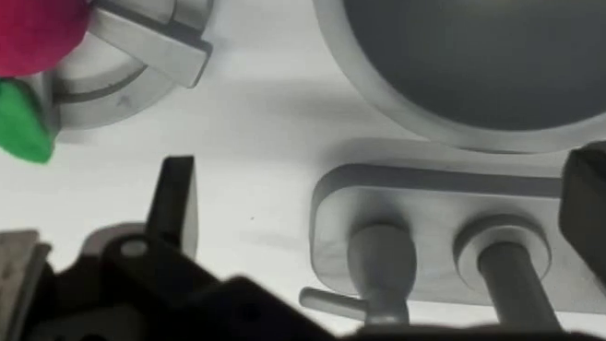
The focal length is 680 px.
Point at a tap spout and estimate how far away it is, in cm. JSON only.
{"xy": [517, 285], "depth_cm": 24.9}
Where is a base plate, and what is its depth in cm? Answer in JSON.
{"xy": [433, 242], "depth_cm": 28.2}
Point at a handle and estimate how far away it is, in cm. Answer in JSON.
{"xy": [381, 262], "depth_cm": 26.3}
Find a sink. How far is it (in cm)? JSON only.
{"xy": [501, 80], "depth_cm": 26.8}
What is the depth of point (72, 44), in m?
0.242
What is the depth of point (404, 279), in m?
0.256
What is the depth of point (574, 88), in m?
0.266
